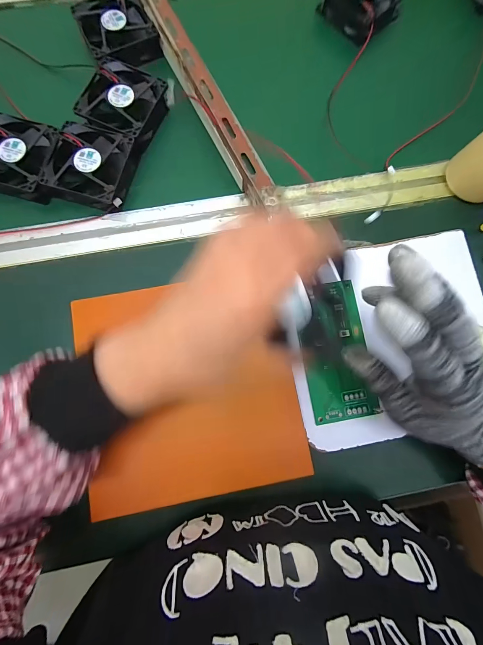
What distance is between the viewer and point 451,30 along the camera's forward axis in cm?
39.4

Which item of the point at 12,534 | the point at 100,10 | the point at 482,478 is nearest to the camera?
the point at 12,534

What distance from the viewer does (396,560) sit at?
19.8 cm

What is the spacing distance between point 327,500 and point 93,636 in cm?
18.3

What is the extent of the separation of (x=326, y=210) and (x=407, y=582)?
0.328 metres

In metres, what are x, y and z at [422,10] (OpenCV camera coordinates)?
(0.250, -0.432, 0.400)

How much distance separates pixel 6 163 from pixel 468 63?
0.596 meters

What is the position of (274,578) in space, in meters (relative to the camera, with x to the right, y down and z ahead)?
(0.022, 0.167, 0.189)

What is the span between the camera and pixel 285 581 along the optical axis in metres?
0.188

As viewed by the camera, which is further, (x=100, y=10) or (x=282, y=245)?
(x=100, y=10)

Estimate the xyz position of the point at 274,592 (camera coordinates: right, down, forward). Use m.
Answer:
(0.021, 0.170, 0.182)

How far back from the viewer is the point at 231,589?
0.590 feet

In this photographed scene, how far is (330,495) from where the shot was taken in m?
0.257

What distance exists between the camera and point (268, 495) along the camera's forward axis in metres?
0.261

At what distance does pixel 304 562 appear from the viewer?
0.647ft

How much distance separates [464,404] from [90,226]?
369 mm

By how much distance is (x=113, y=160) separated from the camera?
0.317 meters

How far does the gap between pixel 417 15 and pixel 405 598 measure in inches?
25.66

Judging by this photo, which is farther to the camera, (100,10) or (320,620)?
(100,10)

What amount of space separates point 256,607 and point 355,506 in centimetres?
11.1

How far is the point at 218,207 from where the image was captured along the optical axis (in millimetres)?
328

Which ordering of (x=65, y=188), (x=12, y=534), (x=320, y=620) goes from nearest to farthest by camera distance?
(x=320, y=620)
(x=12, y=534)
(x=65, y=188)

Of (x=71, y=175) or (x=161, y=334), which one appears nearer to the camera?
(x=161, y=334)
